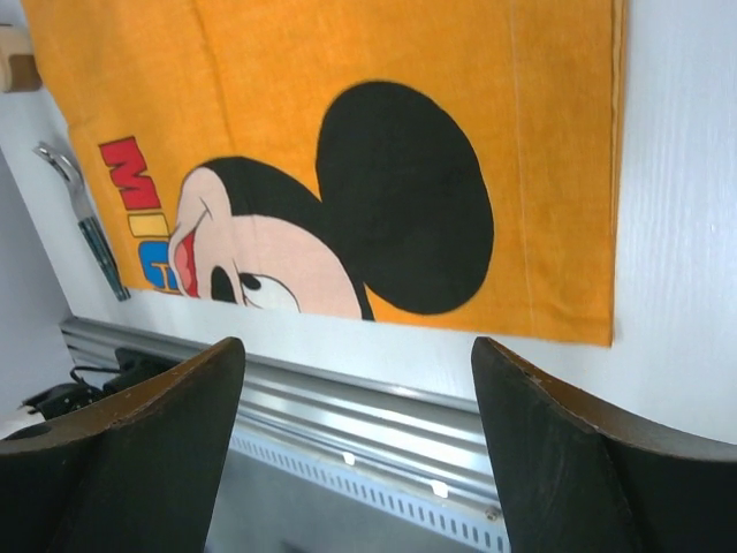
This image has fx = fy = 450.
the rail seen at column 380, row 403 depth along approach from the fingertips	3.7 in
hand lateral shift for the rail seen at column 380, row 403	right 0.6 in
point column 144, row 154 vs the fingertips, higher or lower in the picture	higher
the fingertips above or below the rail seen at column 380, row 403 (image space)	above
